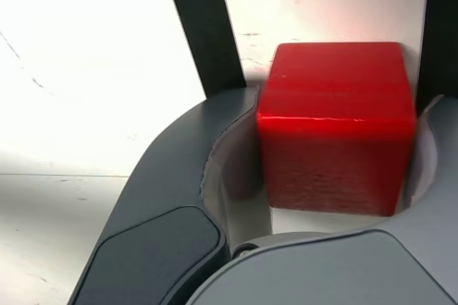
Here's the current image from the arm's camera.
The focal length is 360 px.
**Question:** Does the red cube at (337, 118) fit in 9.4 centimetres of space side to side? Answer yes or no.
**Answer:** Yes

